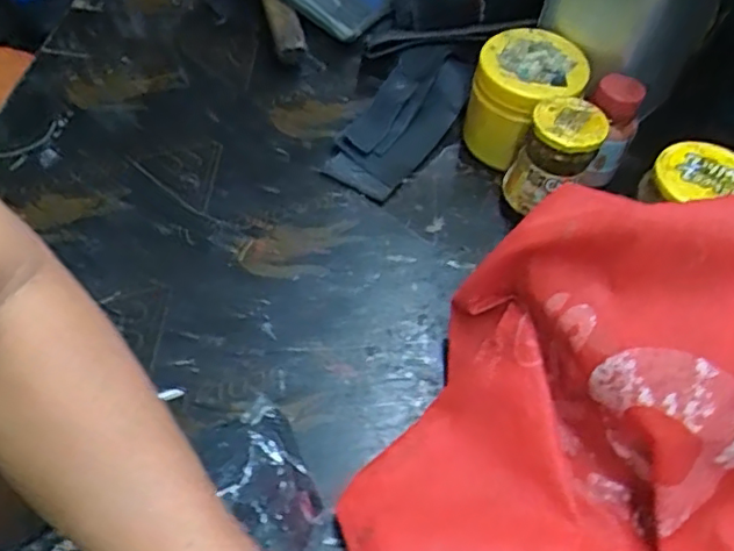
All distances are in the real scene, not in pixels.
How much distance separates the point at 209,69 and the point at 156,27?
0.112m

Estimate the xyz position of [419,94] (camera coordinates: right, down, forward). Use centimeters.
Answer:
(4.8, -16.3, 62.9)

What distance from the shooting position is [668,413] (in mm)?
371

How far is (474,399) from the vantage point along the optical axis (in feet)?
1.491

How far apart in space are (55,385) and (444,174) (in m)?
0.437

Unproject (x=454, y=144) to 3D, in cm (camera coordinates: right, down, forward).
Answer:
(8.2, -12.2, 65.1)

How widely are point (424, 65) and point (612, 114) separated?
0.634 ft

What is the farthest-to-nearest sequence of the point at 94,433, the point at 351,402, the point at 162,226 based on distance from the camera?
the point at 162,226 > the point at 351,402 > the point at 94,433

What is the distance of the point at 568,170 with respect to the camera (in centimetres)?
54.3

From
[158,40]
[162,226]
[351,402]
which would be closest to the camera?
[351,402]

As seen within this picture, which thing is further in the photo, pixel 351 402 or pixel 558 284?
pixel 351 402

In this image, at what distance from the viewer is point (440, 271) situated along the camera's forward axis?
0.572 m

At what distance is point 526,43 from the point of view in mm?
581

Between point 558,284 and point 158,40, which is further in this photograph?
point 158,40

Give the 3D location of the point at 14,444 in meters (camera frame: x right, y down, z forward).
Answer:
(-0.149, 0.072, 0.296)

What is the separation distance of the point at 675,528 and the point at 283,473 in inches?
8.80

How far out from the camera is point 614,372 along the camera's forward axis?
1.279 ft

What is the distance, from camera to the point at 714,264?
37.4cm

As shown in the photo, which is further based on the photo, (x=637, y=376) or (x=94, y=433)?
(x=637, y=376)

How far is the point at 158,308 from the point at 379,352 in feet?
0.558

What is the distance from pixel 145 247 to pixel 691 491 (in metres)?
0.423

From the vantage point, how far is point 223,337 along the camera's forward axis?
20.53 inches

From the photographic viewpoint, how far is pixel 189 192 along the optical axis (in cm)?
61.4
